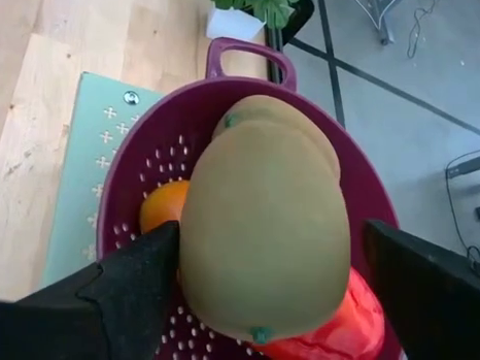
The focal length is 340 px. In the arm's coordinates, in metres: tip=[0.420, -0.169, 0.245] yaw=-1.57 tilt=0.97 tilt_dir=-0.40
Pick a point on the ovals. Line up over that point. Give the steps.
Ovals: pixel (267, 232)
Where the gripper would land: (270, 233)
Gap right in the picture ~ -0.012 m
Gap up in the picture ~ -0.007 m
Picture right, in the arm's axes = (cos(yaw), sin(yaw)) = (cos(-1.57), sin(-1.57)) = (0.001, -1.000)
Picture up, in the arm's axes = (-sin(yaw), cos(yaw)) = (1.000, 0.001)
Move = gap right * picture right + gap up * picture up = -0.012 * (0.001, -1.000) + (-0.007) * (1.000, 0.001) = (-0.007, 0.012) m
New position = tip + move = (0.420, -0.169) + (-0.007, 0.012) = (0.413, -0.157) m
Distance to move = sqrt((-0.007)**2 + 0.012**2) = 0.014 m
Lined up already (within 0.02 m)? 0.014 < 0.02, so yes
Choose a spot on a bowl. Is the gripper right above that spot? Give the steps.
Bowl: pixel (135, 191)
Where the gripper would land: (270, 233)
Gap right in the picture ~ -0.038 m
Gap up in the picture ~ 0.021 m
Picture right, in the arm's axes = (cos(yaw), sin(yaw)) = (cos(-1.57), sin(-1.57)) = (0.001, -1.000)
Picture up, in the arm's axes = (-sin(yaw), cos(yaw)) = (1.000, 0.001)
Move = gap right * picture right + gap up * picture up = -0.038 * (0.001, -1.000) + 0.021 * (1.000, 0.001) = (0.021, 0.038) m
New position = tip + move = (0.420, -0.169) + (0.021, 0.038) = (0.441, -0.131) m
Distance to move = sqrt(0.021**2 + 0.038**2) = 0.043 m
Lined up (within 0.02 m)? 0.043 >= 0.02, so no
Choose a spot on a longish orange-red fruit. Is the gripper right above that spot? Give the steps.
Longish orange-red fruit: pixel (351, 321)
Where the gripper would land: (270, 233)
Gap right in the picture ~ 0.046 m
Gap up in the picture ~ -0.023 m
Picture right, in the arm's axes = (cos(yaw), sin(yaw)) = (cos(-1.57), sin(-1.57)) = (0.001, -1.000)
Picture up, in the arm's axes = (-sin(yaw), cos(yaw)) = (1.000, 0.001)
Move = gap right * picture right + gap up * picture up = 0.046 * (0.001, -1.000) + (-0.023) * (1.000, 0.001) = (-0.023, -0.046) m
New position = tip + move = (0.420, -0.169) + (-0.023, -0.046) = (0.397, -0.215) m
Distance to move = sqrt((-0.023)**2 + (-0.046)**2) = 0.051 m
Lined up (within 0.02 m)? 0.051 >= 0.02, so no
